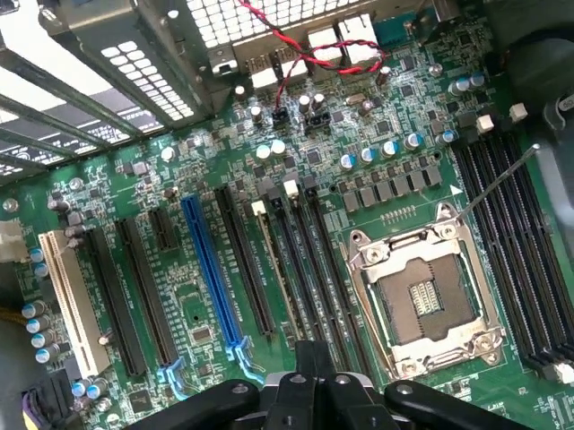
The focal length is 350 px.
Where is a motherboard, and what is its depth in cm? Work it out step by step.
Position in the image: (246, 233)
Edge pixels: (32, 333), (549, 206)
Apparent size = √((549 − 32)² + (333 − 206)²) = 532 px
Physical size ≈ 31.7 cm
Distance = focal length × physical size ÷ apparent size = 350 × 31.7 ÷ 532 = 20.9 cm
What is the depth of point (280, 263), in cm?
21.2
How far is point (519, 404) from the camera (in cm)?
21.2
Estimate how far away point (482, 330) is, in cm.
20.8
